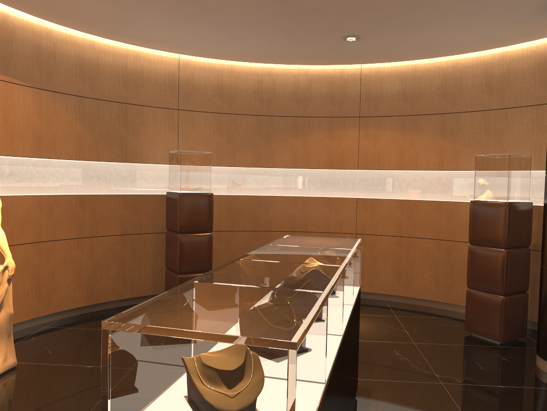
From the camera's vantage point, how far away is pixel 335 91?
6.78 m

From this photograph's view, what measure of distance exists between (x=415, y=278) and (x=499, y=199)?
1.90 m

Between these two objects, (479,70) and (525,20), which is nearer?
(525,20)

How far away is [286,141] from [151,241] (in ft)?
7.71

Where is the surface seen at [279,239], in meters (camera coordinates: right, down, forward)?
(0.04, 0.25, 3.54)

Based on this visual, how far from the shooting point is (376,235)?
6717mm

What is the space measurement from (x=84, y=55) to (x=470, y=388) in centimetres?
530

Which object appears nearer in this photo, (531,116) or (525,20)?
(525,20)

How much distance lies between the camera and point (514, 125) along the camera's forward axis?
5638 millimetres

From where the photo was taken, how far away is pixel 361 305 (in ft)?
21.1

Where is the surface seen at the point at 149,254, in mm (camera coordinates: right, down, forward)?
(-1644, 650, 6300)

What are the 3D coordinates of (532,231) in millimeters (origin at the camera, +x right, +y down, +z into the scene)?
(2999, 300, 5489)

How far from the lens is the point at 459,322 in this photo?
5759 millimetres

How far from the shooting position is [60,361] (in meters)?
4.26

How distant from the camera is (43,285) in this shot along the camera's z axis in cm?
527

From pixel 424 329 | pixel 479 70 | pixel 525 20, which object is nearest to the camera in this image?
pixel 525 20

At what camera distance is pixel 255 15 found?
15.5 feet

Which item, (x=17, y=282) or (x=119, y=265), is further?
(x=119, y=265)

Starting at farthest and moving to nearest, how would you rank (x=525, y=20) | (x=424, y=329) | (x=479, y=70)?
1. (x=479, y=70)
2. (x=424, y=329)
3. (x=525, y=20)

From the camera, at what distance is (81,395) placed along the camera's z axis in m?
3.60

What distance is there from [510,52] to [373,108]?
1.81 meters

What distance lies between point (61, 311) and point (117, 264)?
0.85 meters

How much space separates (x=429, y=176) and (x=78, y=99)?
14.9ft
